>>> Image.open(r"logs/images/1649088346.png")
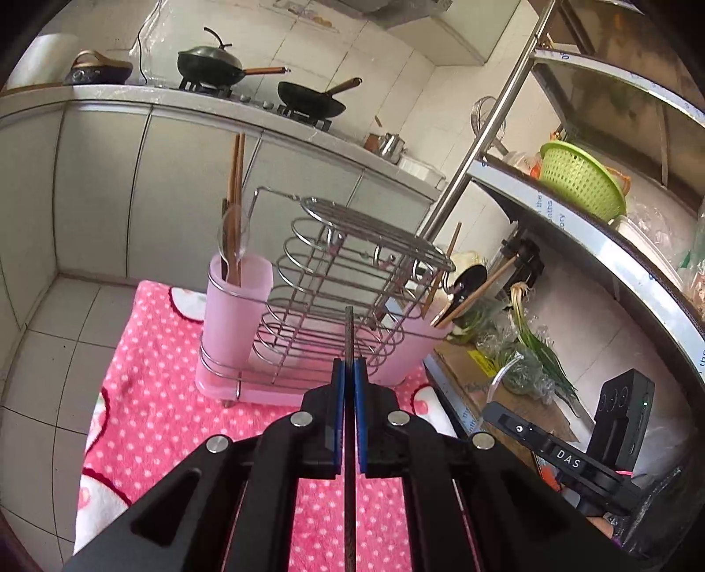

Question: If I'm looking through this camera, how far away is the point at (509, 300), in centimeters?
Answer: roughly 58.5 centimeters

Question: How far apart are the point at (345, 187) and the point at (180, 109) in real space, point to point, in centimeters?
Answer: roughly 66.1 centimeters

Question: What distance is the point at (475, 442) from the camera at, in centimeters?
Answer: roughly 6.7 centimeters

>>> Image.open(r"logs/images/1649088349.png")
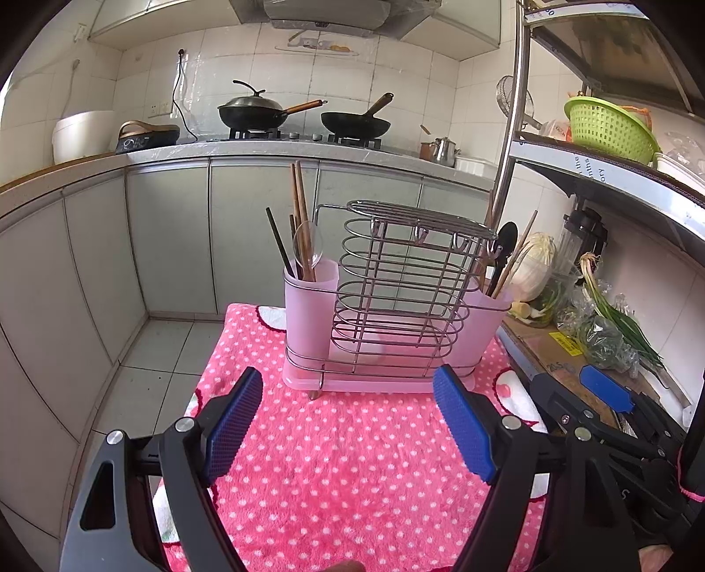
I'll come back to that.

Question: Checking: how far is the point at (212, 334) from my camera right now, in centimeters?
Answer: roughly 108.1 centimeters

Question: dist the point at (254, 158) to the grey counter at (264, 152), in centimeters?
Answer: roughly 4.7 centimeters

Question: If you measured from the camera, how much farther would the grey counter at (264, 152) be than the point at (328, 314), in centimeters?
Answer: roughly 49.7 centimeters

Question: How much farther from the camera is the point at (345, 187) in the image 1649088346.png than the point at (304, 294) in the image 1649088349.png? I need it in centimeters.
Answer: 68.1 centimeters

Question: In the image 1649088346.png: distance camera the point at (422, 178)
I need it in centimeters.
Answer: roughly 106.6 centimeters

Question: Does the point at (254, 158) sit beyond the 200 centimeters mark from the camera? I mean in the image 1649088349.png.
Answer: no

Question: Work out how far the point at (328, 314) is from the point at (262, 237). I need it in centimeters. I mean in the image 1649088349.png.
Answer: roughly 77.6 centimeters

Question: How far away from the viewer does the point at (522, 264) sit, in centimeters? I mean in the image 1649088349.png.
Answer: roughly 48.5 centimeters

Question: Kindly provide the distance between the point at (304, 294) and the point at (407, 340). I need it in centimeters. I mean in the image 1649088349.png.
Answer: roughly 19.9 centimeters

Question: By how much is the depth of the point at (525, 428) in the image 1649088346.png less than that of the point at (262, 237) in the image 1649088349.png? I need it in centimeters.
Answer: 79.5 centimeters

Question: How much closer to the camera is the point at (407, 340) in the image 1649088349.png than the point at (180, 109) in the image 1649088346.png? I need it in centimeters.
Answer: 14.7 centimeters

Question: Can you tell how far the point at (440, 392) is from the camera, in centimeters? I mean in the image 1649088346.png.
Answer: roughly 52.8 centimeters

